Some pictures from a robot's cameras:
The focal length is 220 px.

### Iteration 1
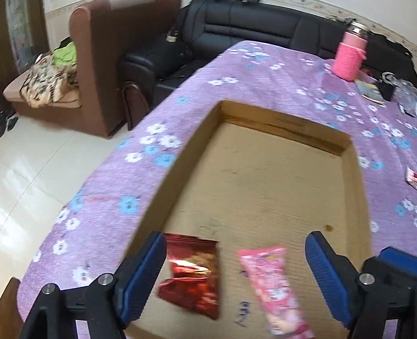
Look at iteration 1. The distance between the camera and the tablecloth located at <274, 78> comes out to 18 in.

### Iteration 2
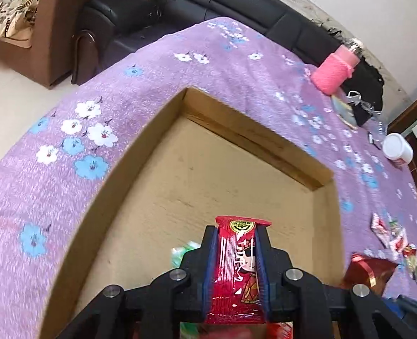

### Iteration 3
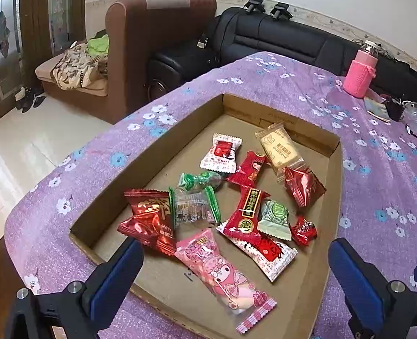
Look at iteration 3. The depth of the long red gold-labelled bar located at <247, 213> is 8 in.
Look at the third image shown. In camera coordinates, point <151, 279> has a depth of 7 in.
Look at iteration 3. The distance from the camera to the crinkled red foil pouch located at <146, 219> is 7 in.
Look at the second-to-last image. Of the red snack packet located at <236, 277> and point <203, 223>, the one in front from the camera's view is the red snack packet located at <236, 277>.
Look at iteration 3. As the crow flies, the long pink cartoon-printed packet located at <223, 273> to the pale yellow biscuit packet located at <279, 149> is 7 in.
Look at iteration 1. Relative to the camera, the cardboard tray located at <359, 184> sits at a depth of 9 in.
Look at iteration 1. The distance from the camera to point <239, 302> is 6 in.
